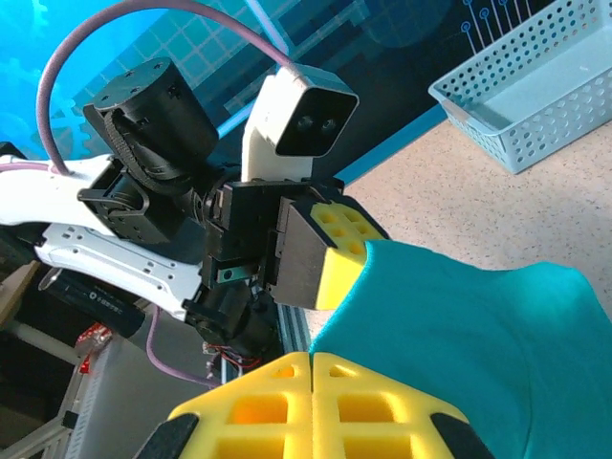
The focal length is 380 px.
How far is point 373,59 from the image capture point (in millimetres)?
673

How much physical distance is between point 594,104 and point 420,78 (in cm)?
32.1

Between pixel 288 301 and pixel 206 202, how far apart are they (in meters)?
0.095

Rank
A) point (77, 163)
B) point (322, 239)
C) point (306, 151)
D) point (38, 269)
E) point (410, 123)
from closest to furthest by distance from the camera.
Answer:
point (322, 239)
point (306, 151)
point (77, 163)
point (410, 123)
point (38, 269)

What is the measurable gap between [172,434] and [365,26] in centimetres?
70.9

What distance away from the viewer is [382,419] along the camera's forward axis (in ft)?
0.237

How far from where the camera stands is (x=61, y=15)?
56.1cm

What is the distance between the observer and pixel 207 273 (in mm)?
214

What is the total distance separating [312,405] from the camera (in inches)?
2.60

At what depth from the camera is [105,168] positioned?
0.328 m

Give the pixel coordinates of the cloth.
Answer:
(479, 335)

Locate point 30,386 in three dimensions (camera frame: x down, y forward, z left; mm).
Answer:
(838, 2023, 1515)

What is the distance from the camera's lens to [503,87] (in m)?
0.627

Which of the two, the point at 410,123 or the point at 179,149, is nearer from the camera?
the point at 179,149

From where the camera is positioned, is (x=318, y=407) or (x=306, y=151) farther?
(x=306, y=151)

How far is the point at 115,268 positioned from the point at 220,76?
0.378m

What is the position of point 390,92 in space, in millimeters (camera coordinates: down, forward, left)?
(-269, 712, -159)

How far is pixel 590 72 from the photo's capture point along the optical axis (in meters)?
0.542

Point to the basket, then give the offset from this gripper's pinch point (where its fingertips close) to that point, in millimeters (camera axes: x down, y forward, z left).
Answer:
(536, 96), offset (-248, 482, -355)
